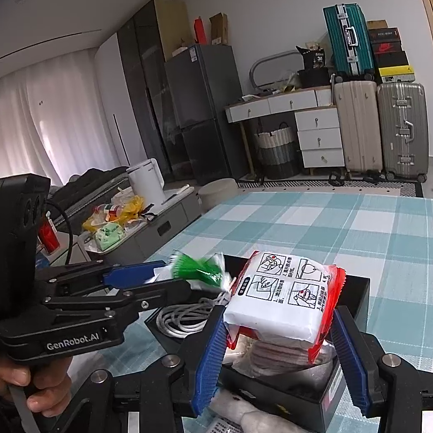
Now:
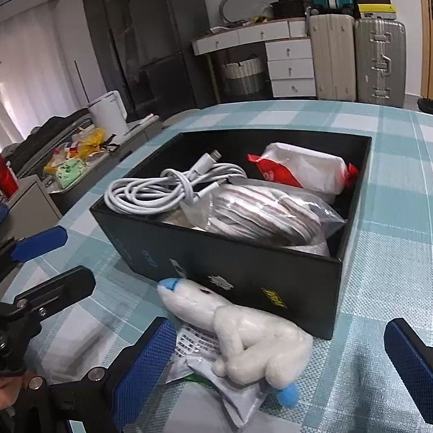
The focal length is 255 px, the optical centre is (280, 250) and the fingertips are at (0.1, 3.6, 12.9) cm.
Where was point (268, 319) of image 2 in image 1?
[277, 423]
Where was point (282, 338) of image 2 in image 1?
out of view
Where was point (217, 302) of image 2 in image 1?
[244, 407]
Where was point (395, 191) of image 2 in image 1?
[397, 303]
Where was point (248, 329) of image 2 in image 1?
[264, 429]
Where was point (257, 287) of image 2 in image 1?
[272, 402]
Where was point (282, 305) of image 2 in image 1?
[289, 413]
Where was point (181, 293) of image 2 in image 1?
[219, 399]
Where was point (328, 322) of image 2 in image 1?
[320, 425]
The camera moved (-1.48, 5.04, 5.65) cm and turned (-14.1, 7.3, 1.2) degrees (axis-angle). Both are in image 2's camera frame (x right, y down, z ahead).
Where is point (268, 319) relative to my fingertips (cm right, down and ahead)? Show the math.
Same point in image 1: (277, 423)
Lens distortion: too large to triangulate
Estimated depth ≈ 11.5 cm
Right of the camera = (x − centre x) × depth / focal length = (268 − 280) × 11.5 / 255 = -0.5 cm
Down from the camera = (y − centre y) × depth / focal length = (319 − 250) × 11.5 / 255 = 3.1 cm
Offset = (right, down, depth) − fingertips = (-0.5, 3.1, 11.5) − (0.1, 3.6, 12.9) = (-0.6, -0.5, -1.4) cm
Between the fingers? yes
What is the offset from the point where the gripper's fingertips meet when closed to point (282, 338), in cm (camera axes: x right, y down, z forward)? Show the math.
Same point in image 1: out of view, so can't triangulate
Estimated depth ≈ 10.8 cm
Right of the camera ≈ 0.1 cm
Down from the camera ≈ 3.9 cm
Offset = (right, down, depth) − fingertips = (0.1, 3.9, 10.8) − (0.1, 3.6, 12.9) = (0.0, 0.3, -2.1) cm
Between the fingers? yes
